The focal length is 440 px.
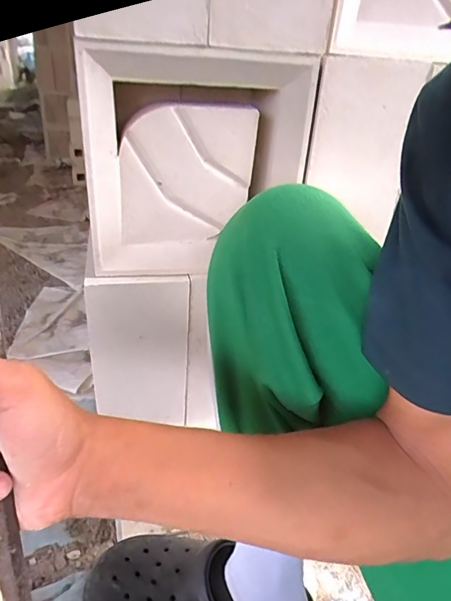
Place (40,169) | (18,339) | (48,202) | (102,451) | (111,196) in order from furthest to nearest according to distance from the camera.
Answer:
(40,169)
(48,202)
(18,339)
(111,196)
(102,451)

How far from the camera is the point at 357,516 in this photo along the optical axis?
26.8 centimetres

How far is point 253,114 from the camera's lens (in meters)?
0.40

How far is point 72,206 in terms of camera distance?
1.82m

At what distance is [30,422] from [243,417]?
0.696 ft

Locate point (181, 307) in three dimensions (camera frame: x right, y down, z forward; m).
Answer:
(-0.046, 0.007, 0.454)

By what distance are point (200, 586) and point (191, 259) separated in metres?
0.35

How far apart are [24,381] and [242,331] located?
0.606ft

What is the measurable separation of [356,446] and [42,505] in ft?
0.63

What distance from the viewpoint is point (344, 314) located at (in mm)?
326

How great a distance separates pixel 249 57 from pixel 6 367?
1.005 ft

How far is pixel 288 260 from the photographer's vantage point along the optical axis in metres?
0.32

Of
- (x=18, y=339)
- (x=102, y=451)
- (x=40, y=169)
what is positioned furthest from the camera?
(x=40, y=169)

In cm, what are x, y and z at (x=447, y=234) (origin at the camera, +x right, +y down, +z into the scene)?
(12.4, -3.7, 24.3)

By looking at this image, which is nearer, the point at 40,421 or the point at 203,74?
the point at 40,421

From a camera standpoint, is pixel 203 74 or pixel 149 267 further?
pixel 149 267

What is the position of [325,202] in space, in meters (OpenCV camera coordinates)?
(0.078, -0.076, 0.340)

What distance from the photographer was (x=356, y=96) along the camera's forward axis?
0.39 m

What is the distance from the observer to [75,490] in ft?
0.77

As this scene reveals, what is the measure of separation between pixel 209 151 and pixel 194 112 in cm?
3.7

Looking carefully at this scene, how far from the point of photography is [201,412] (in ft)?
1.68

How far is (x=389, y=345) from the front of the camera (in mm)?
292
